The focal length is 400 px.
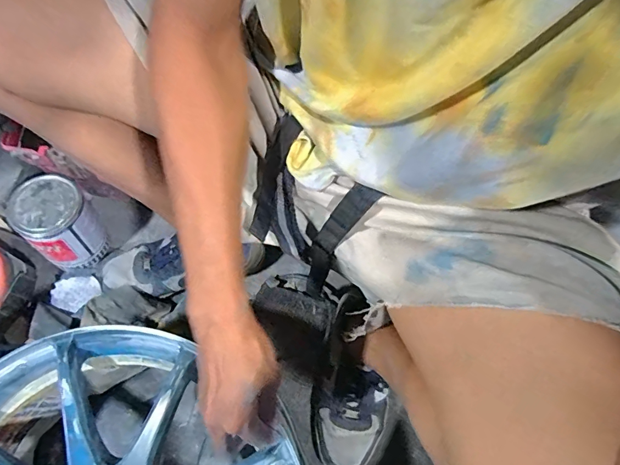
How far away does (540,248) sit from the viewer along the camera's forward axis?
30.6 centimetres

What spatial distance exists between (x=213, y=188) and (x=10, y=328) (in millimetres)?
472

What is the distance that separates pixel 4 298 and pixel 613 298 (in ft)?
2.279

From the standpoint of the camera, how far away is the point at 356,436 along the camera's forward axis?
554 millimetres

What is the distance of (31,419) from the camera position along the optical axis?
0.479 meters

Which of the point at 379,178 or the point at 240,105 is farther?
the point at 240,105

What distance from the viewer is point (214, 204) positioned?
322 millimetres

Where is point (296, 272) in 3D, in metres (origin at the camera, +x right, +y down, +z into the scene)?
(-0.025, 0.070, 0.690)

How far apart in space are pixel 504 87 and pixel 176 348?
0.381m

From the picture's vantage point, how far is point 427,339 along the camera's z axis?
1.094ft

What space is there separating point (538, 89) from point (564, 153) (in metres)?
0.042

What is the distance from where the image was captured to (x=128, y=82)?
39.9 centimetres

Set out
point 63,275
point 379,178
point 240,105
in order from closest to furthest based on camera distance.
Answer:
point 379,178
point 240,105
point 63,275

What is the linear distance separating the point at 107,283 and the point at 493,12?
58.3cm

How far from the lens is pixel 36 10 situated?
0.349 meters

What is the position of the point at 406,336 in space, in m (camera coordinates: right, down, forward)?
(0.086, 0.095, 0.369)

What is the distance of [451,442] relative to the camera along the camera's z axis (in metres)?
0.271

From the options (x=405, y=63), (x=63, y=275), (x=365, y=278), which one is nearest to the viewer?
(x=405, y=63)

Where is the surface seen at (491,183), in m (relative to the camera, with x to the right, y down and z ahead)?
(0.111, -0.030, 0.262)

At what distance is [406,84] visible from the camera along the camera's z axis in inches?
10.62

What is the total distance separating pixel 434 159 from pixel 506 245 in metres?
0.106

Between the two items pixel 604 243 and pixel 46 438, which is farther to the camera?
pixel 46 438

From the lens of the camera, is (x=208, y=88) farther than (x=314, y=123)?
No
